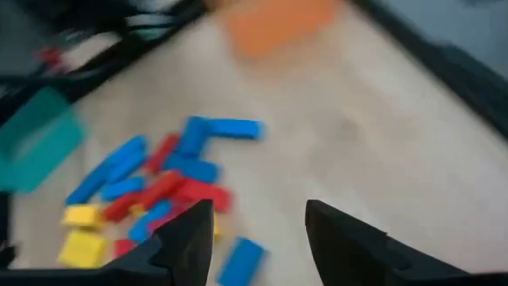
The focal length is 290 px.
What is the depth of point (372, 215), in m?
0.322
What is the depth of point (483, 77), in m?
0.322
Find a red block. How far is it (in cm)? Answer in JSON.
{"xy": [153, 163], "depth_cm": 45.0}
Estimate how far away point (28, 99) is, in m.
0.605
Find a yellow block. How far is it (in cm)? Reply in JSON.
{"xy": [81, 255], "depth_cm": 43.0}
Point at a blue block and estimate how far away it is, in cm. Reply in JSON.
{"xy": [240, 269], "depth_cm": 32.5}
